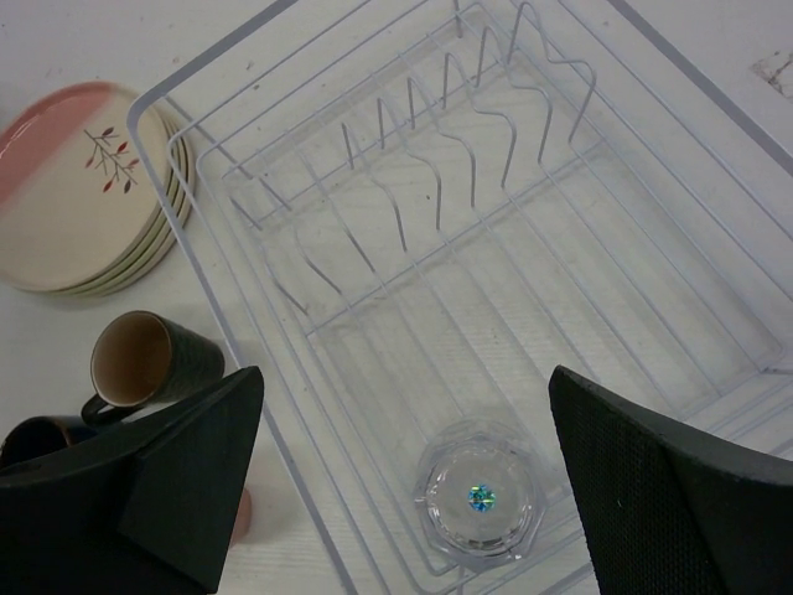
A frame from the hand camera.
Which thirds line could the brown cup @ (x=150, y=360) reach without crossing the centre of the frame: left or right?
left
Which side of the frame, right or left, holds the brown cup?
left
